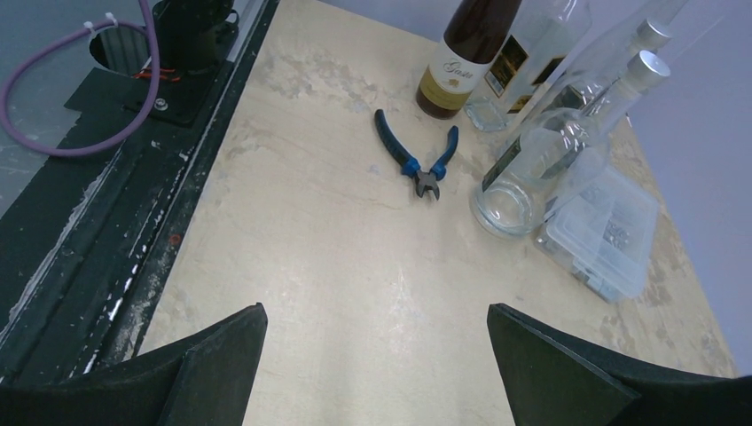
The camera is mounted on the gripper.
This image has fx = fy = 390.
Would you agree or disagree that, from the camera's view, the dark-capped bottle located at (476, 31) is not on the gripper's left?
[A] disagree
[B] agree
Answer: [B] agree
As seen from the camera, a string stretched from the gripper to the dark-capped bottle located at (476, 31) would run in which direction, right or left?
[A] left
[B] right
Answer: [B] right
